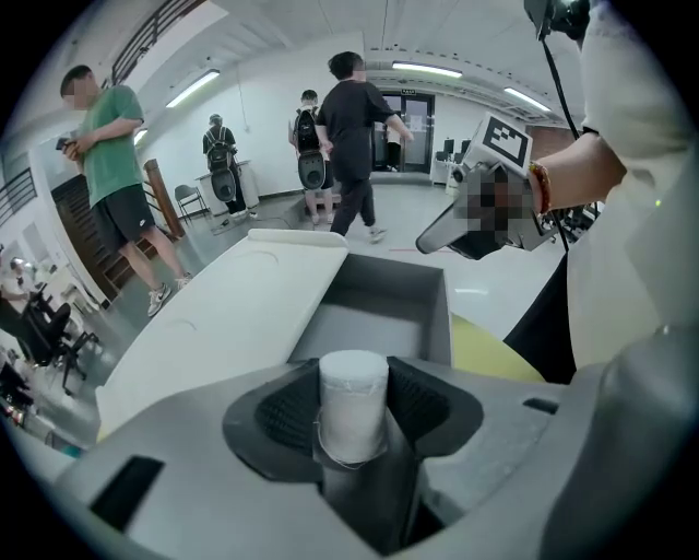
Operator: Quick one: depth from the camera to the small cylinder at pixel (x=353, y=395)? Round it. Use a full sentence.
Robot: From where the picture was taken, the small cylinder at pixel (x=353, y=395) is about 8 centimeters away.
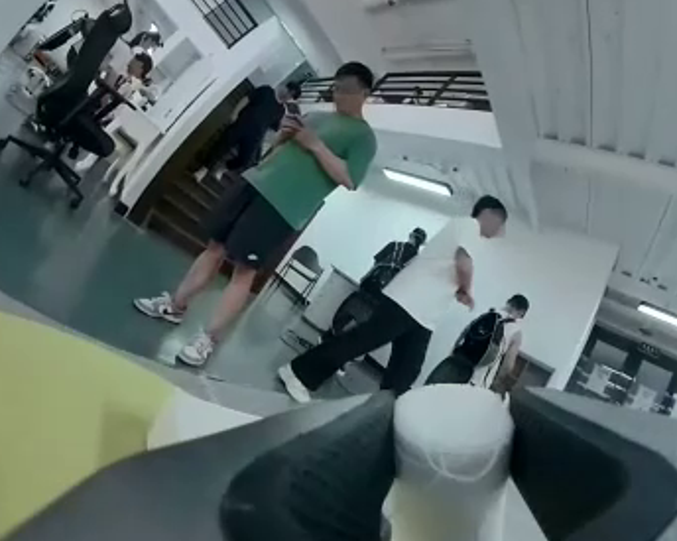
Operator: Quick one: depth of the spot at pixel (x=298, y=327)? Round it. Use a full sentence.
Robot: From where the picture was taken, the spot at pixel (x=298, y=327) is about 326 centimeters away.
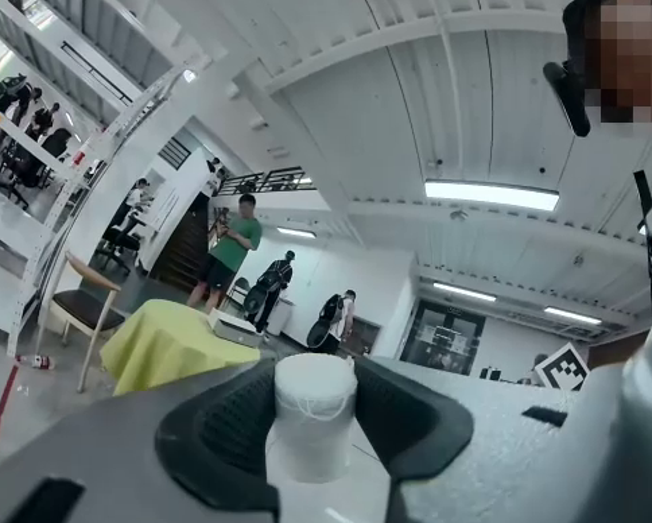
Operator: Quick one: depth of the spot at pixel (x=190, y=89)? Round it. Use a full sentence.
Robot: From where the picture was taken, the spot at pixel (x=190, y=89) is about 111 centimeters away.
